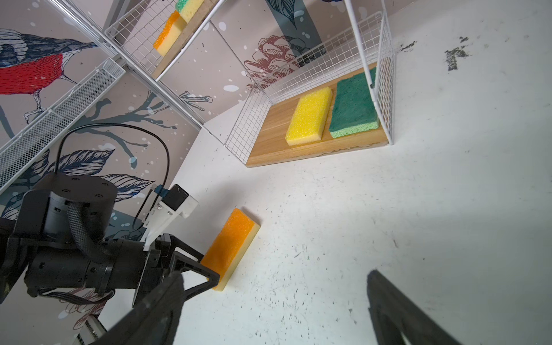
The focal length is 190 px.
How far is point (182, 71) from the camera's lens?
745 millimetres

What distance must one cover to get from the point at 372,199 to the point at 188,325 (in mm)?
347

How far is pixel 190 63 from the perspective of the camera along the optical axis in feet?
2.333

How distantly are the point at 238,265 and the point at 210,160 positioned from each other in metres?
0.376

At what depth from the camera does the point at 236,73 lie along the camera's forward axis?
2.295 feet

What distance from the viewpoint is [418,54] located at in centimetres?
32.7

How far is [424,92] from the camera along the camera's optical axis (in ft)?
0.925

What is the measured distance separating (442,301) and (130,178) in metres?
0.857

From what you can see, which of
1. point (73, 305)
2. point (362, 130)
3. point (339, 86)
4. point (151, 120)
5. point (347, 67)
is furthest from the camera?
point (151, 120)

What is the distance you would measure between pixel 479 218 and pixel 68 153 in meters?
0.920

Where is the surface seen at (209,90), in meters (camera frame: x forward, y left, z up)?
(0.786, 0.267, 0.299)

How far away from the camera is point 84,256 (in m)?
0.228

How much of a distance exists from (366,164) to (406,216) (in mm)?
85

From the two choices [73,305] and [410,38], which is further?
[73,305]

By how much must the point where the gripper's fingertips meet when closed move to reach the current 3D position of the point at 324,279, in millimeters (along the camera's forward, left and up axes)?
(138, -60, -73)

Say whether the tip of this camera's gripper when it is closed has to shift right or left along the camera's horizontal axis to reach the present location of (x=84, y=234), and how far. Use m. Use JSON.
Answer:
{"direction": "left", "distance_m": 0.209}

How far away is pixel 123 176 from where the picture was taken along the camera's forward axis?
0.687 metres

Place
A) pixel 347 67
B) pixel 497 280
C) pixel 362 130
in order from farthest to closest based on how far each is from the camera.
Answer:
pixel 347 67 > pixel 362 130 > pixel 497 280

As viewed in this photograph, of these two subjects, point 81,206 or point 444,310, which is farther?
point 81,206

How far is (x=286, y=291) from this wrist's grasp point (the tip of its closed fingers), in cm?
18.6

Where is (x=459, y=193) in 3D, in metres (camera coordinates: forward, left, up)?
(0.197, -0.188, -0.023)

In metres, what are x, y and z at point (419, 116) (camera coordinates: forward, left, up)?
(0.267, -0.200, 0.069)

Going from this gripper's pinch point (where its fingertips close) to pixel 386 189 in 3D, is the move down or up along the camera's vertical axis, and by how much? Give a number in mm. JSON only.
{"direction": "up", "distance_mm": 27}

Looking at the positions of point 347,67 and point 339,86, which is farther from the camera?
point 347,67

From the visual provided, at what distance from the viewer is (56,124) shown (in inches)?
21.58

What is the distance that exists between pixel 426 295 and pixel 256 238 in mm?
230

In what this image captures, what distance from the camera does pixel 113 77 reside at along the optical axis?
2.070 feet
